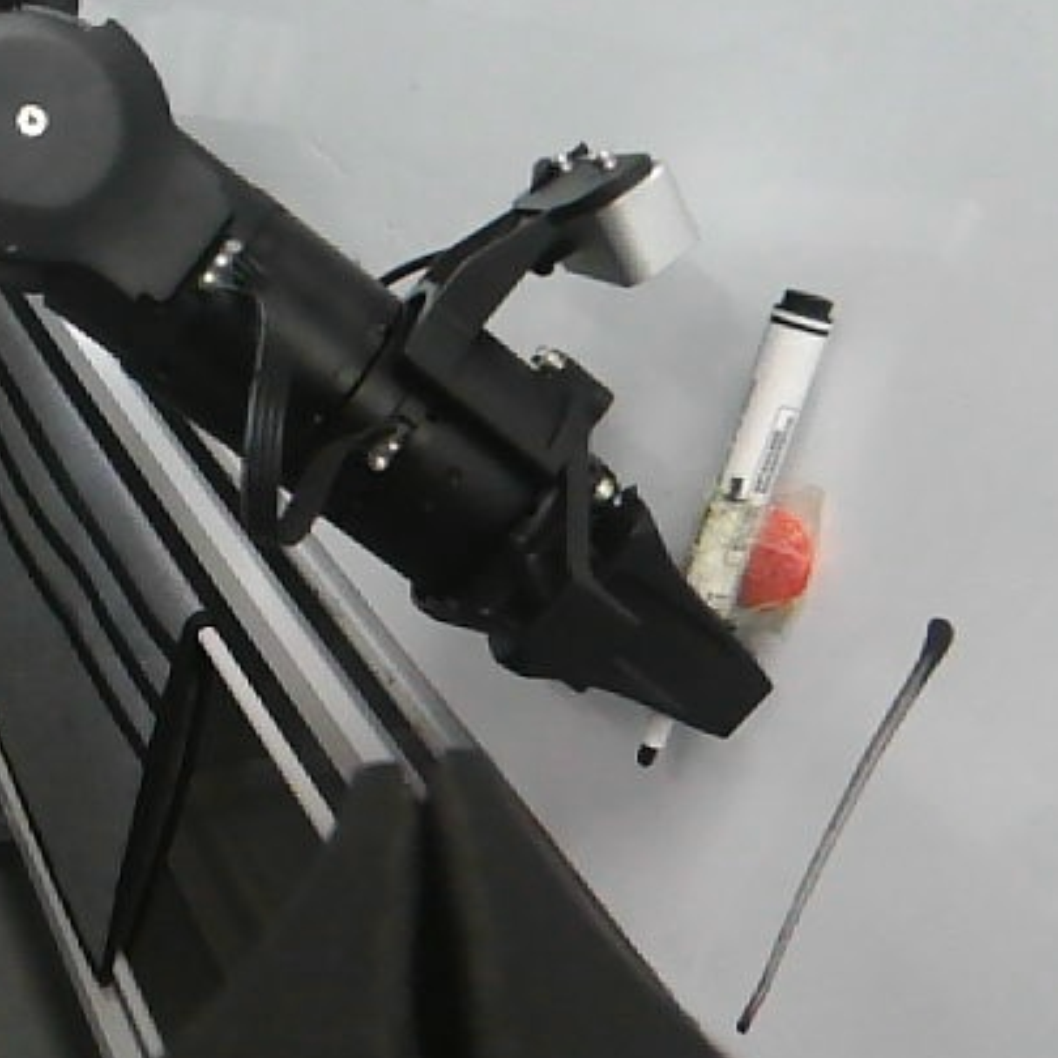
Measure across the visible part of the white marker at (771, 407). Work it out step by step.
Physical size ~ 8.6 cm
Edge pixels: (705, 605), (809, 296)
Size in the image = sqrt((809 - 705)**2 + (605 - 296)**2) = 326 px
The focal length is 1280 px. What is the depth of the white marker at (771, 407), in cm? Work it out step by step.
Distance = focal length * physical size / size in the image = 1280 * 8.6 / 326 = 33.8 cm
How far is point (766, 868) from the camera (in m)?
0.362
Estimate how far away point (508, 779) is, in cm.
45.8
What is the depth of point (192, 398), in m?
0.300
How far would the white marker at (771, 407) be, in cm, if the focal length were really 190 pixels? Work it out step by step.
Distance = focal length * physical size / size in the image = 190 * 8.6 / 326 = 5.0 cm
